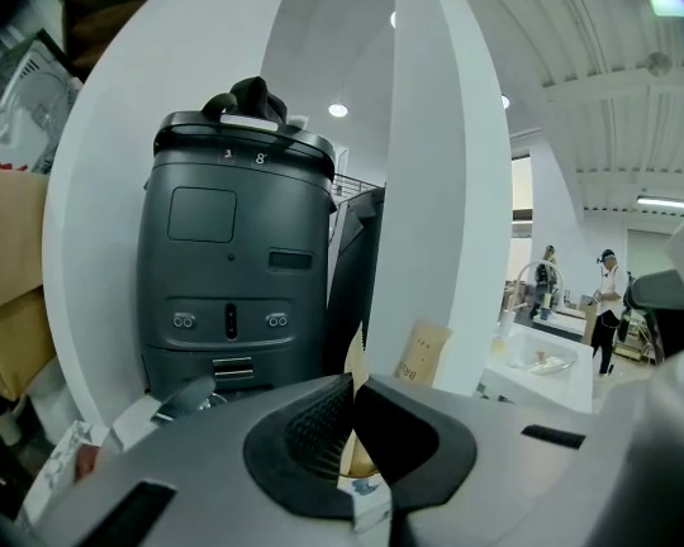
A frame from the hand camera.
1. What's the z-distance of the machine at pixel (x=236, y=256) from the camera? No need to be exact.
43 centimeters
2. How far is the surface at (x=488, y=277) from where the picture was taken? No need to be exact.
31 centimeters
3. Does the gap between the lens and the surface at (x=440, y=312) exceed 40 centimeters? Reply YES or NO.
NO
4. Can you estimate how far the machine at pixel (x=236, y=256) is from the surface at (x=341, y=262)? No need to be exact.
58 centimeters
